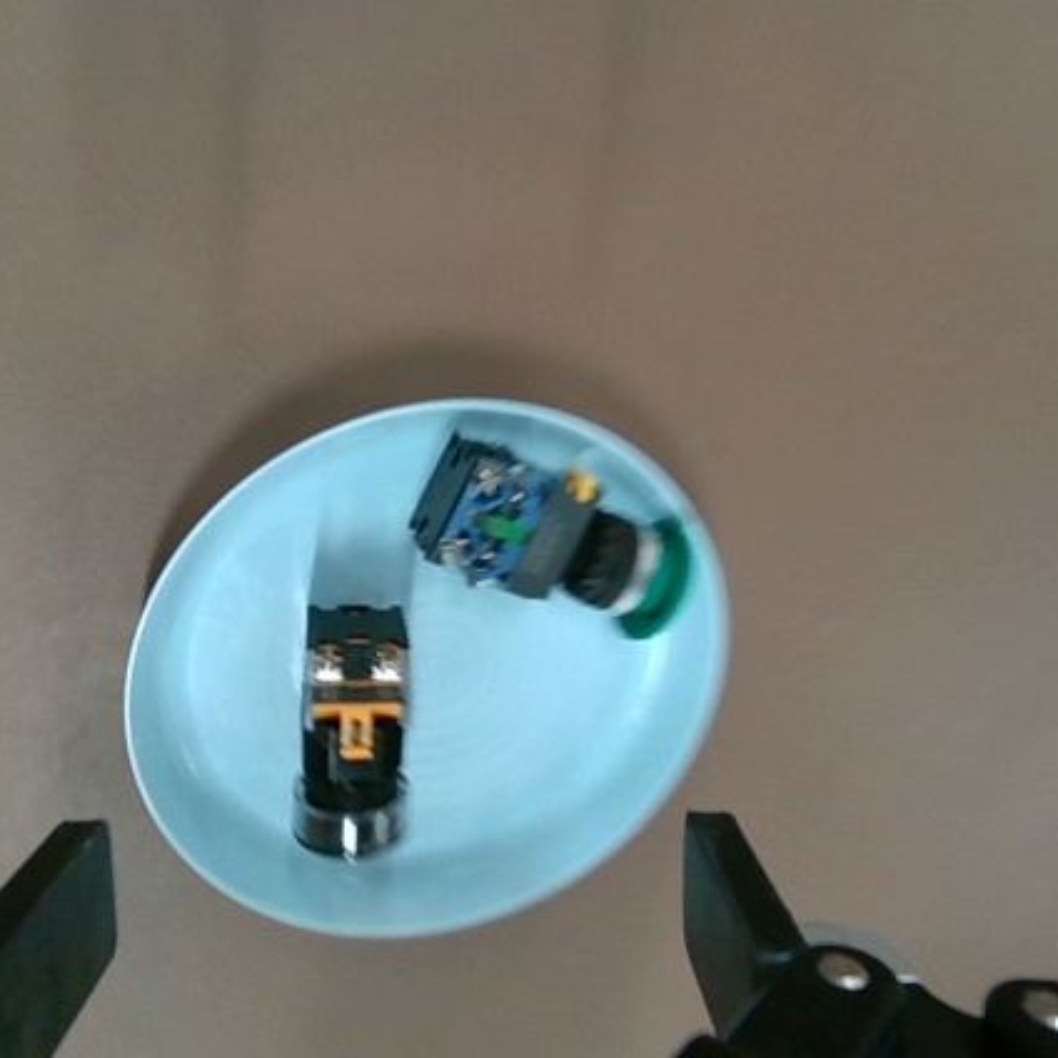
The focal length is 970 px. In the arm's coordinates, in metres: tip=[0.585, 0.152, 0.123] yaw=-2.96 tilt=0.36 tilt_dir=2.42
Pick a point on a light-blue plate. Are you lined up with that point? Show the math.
Light-blue plate: pixel (552, 732)
Where the gripper would land: (324, 525)
Gap right in the picture: about 0.073 m
Gap up in the picture: about -0.089 m
Picture right, in the arm's axes = (cos(yaw), sin(yaw)) = (cos(-2.96), sin(-2.96)) = (-0.984, -0.181)
Picture up, in the arm's axes = (-sin(yaw), cos(yaw)) = (0.181, -0.984)
Move = gap right * picture right + gap up * picture up = 0.073 * (-0.984, -0.181) + (-0.089) * (0.181, -0.984) = (-0.088, 0.074) m
New position = tip + move = (0.585, 0.152) + (-0.088, 0.074) = (0.497, 0.226) m
Distance to move = sqrt((-0.088)^2 + 0.074^2) = 0.115 m
Lined up (within 0.02 m)? 0.115 >= 0.02, so no
